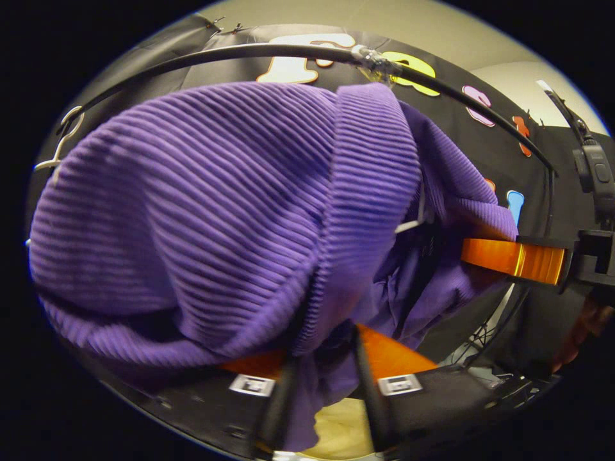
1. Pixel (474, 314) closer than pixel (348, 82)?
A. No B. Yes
A. No
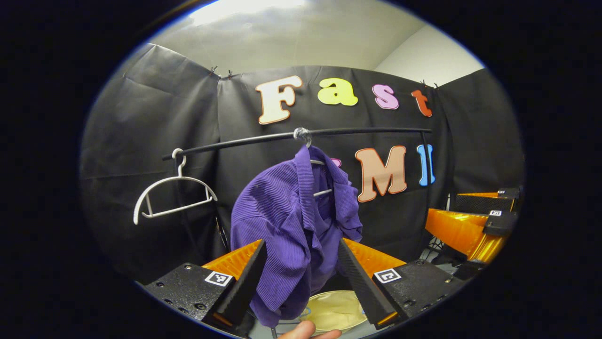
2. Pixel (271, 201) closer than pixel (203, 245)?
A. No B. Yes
B. Yes
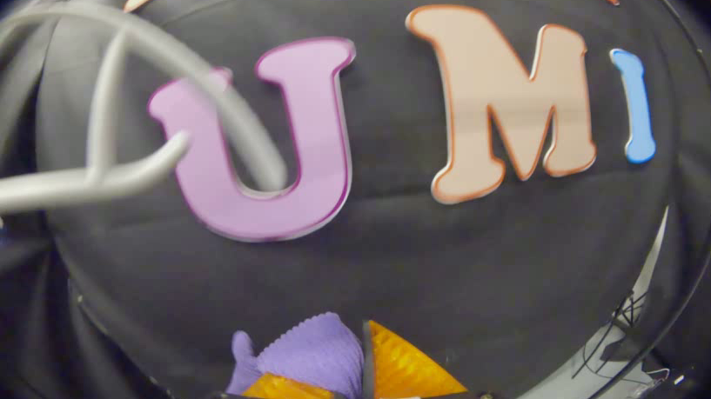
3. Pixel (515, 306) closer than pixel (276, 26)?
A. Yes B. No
B. No
